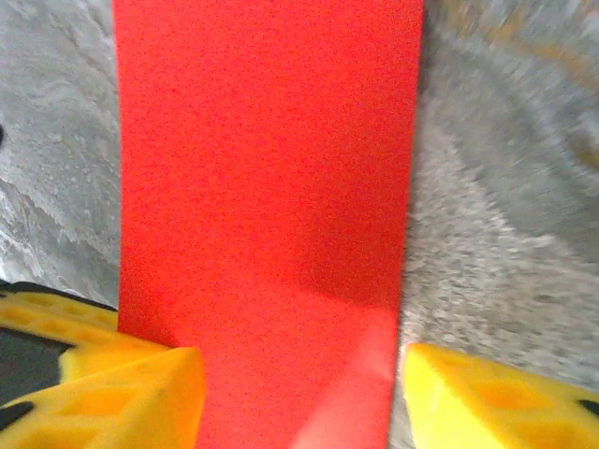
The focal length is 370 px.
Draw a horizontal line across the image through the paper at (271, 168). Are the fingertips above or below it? below
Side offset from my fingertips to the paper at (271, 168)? 10 millimetres to the left
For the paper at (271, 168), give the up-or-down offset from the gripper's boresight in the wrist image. 40 millimetres up
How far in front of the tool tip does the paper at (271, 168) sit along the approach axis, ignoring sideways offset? 37 millimetres
